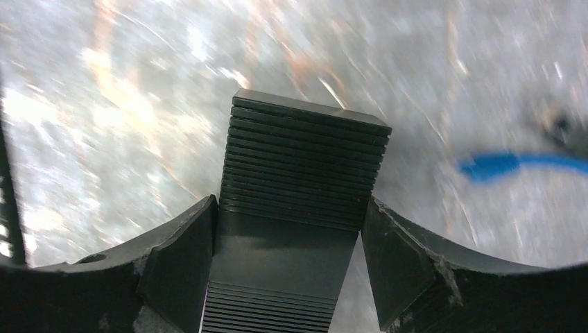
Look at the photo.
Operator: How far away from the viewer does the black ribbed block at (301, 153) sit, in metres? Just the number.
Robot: 0.123
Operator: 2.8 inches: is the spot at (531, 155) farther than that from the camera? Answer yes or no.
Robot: Yes.
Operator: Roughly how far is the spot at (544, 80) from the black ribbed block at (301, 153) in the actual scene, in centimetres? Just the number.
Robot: 12.6
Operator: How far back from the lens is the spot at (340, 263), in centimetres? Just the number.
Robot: 14.2
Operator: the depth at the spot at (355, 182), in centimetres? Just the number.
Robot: 12.9
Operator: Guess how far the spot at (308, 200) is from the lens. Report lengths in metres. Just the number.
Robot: 0.132
